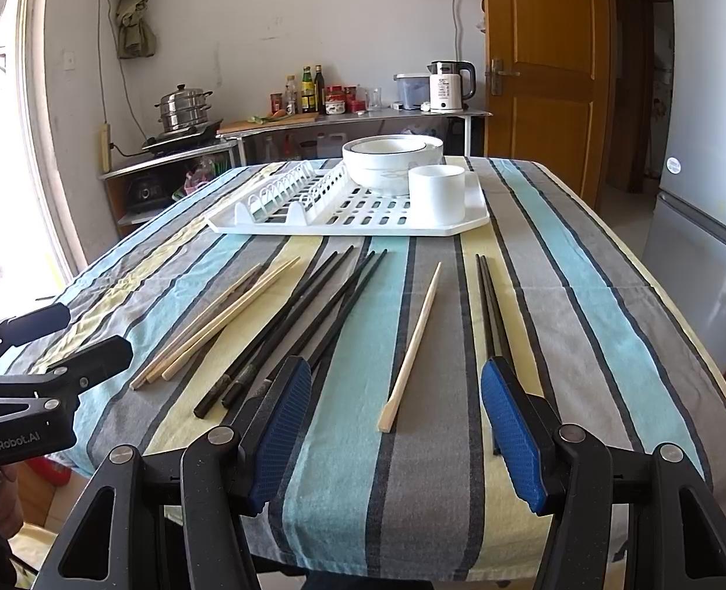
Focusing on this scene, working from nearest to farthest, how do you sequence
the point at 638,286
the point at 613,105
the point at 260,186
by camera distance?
the point at 638,286 < the point at 260,186 < the point at 613,105

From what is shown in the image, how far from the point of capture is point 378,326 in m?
0.29

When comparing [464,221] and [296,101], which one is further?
[296,101]

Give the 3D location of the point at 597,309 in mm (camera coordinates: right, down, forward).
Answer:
(210, 16, 274)

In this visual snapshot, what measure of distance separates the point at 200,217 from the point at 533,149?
165.4 centimetres

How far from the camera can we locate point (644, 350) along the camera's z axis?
221 mm

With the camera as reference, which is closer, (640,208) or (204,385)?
(204,385)

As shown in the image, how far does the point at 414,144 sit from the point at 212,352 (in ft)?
1.46

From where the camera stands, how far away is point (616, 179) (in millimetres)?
2554

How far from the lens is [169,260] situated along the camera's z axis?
16.63 inches

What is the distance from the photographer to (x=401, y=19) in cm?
147.4

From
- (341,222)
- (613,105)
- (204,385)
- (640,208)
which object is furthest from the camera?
(640,208)

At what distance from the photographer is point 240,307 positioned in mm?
315

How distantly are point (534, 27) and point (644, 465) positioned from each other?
1890mm

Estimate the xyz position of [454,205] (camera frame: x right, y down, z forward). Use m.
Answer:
(0.105, -0.103, 0.398)

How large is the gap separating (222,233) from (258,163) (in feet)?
4.56

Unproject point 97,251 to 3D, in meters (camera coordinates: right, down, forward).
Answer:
(-1.265, -0.182, 1.351)

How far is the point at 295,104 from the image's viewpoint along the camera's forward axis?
65.92 inches

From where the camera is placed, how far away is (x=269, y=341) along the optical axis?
27.7 cm

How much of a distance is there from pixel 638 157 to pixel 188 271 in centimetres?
355.9

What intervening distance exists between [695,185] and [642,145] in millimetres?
2600

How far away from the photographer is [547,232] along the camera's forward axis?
1.331ft
